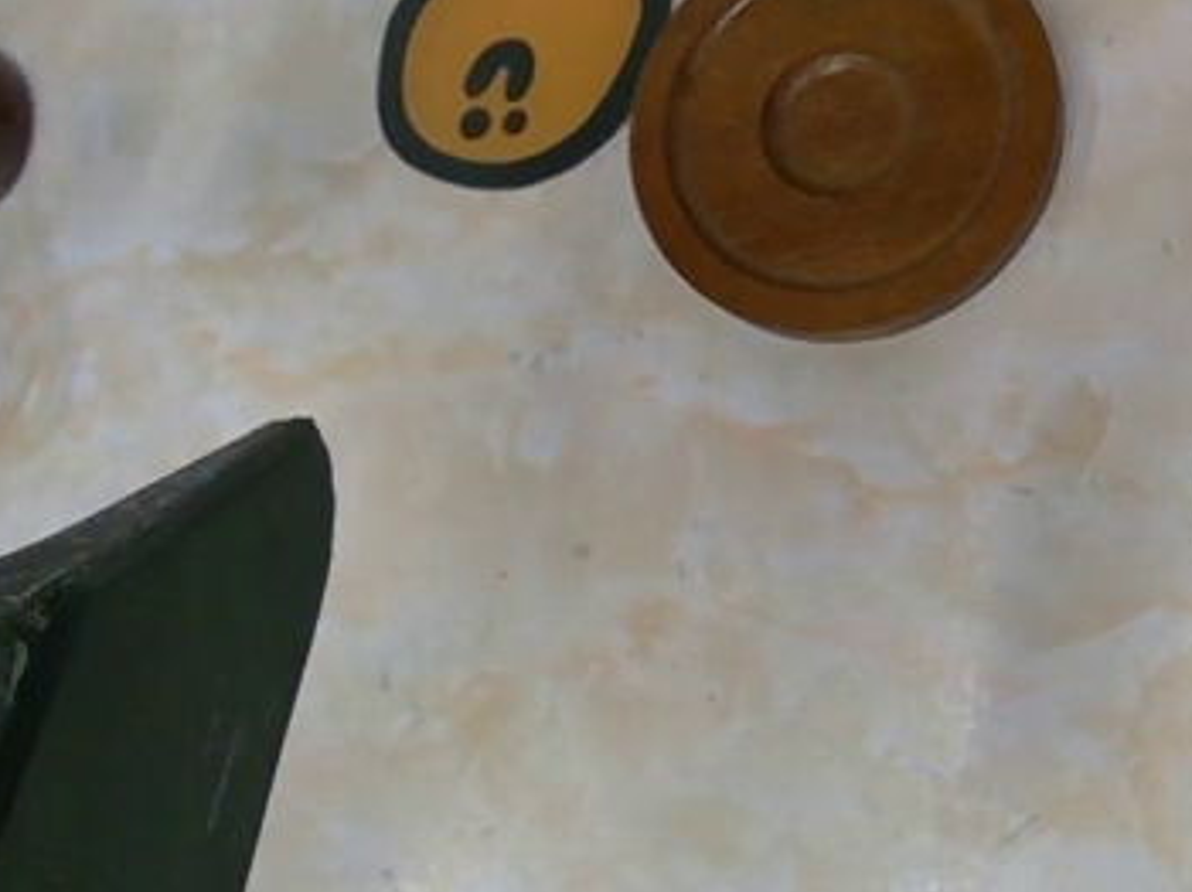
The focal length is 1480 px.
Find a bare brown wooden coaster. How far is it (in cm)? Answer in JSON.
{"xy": [853, 127], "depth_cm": 36.8}
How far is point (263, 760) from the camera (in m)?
0.130
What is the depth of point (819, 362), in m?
0.361
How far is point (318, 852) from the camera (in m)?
0.364
